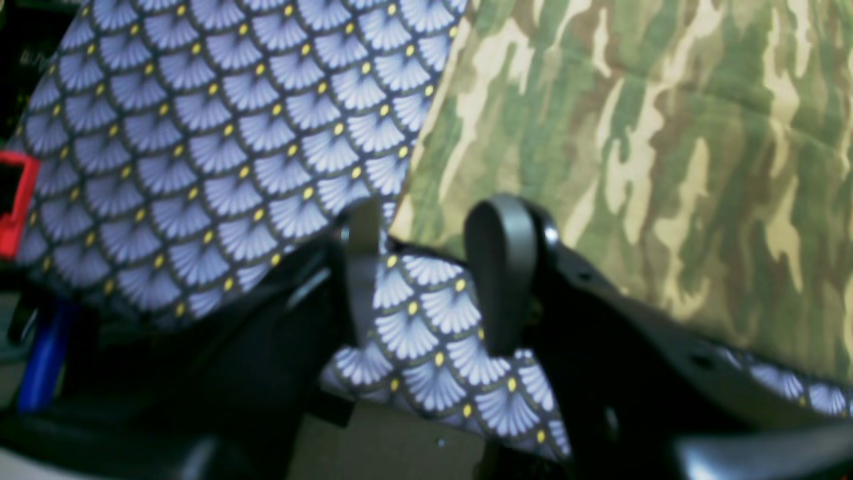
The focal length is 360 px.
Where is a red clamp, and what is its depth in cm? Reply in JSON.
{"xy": [18, 165], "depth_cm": 19.7}
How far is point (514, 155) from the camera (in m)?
0.20
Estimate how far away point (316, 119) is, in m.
0.20
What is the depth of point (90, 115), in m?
0.20
